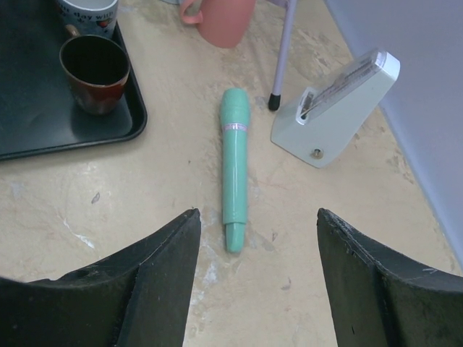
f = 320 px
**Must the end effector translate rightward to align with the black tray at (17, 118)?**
No

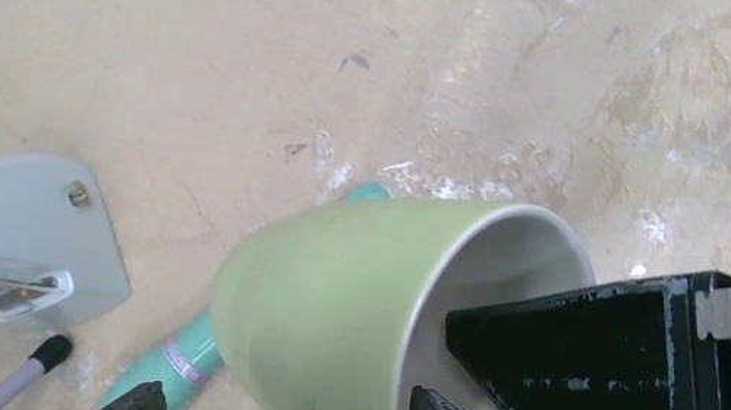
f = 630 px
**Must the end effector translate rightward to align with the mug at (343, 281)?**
Yes

